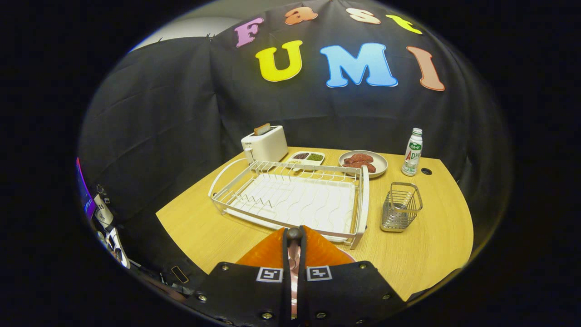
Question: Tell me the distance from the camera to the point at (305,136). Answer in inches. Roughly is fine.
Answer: 32 inches

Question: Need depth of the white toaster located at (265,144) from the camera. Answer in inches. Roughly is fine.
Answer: 23 inches

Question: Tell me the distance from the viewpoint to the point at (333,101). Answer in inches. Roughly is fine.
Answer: 25 inches

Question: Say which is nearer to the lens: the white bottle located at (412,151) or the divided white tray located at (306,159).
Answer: The white bottle

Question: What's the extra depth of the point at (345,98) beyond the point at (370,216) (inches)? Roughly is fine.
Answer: 11 inches

